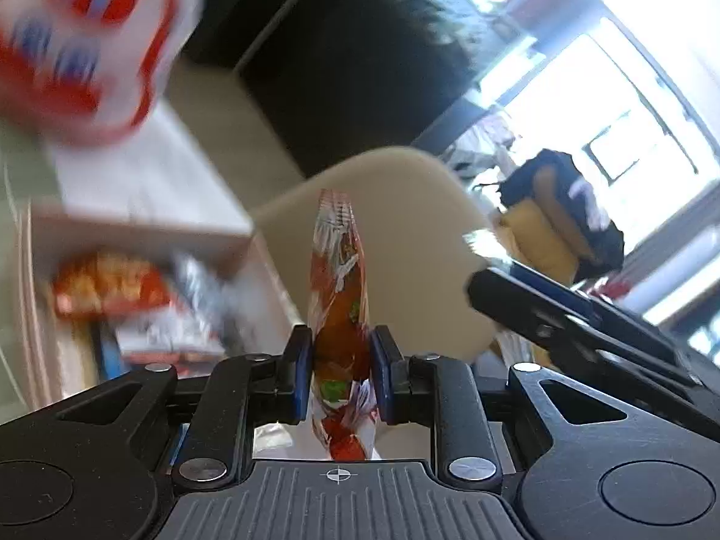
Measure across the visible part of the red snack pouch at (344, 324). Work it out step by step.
Actual span ≈ 1.5 cm
Opposite edges: (310, 326), (367, 324)
Span in pixels = √((367 − 310)² + (326 − 324)²) = 57 px
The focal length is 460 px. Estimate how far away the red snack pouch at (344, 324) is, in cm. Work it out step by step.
Distance = focal length × actual span / span in pixels = 460 × 1.5 / 57 = 12.1 cm
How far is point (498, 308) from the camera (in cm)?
17.0
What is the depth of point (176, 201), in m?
0.42
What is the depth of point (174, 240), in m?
0.34
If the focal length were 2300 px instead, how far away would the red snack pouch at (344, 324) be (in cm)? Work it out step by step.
Distance = focal length × actual span / span in pixels = 2300 × 1.5 / 57 = 60.5 cm
